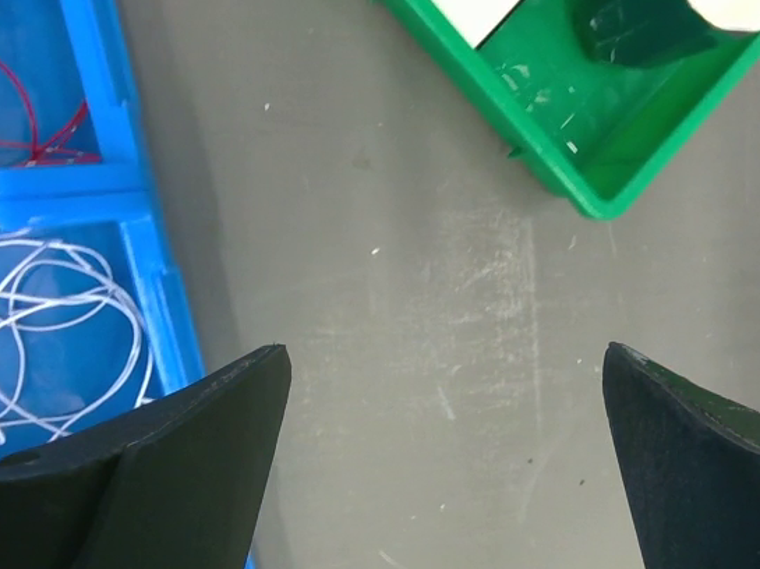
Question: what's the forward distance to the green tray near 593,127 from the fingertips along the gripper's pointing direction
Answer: Still 24.5 cm.

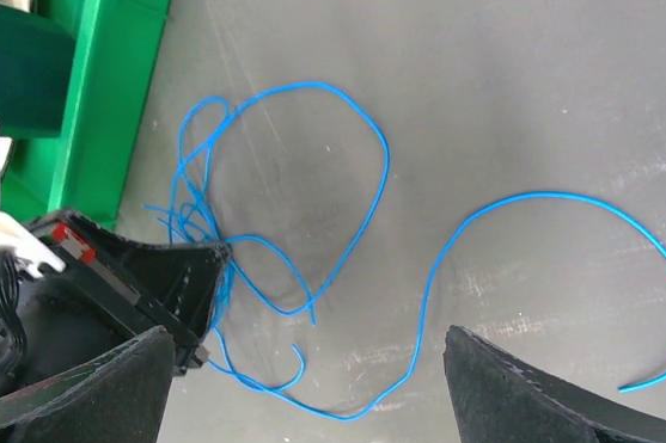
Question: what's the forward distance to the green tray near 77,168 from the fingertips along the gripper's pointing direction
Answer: Still 16.1 cm.

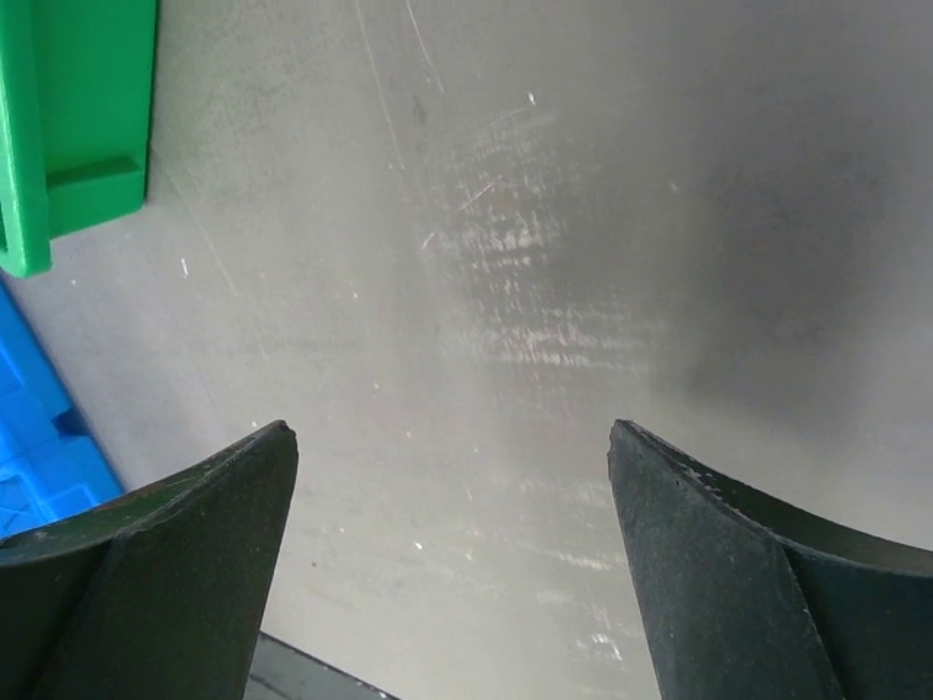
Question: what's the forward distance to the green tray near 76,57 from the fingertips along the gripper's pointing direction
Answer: Still 12.1 cm.

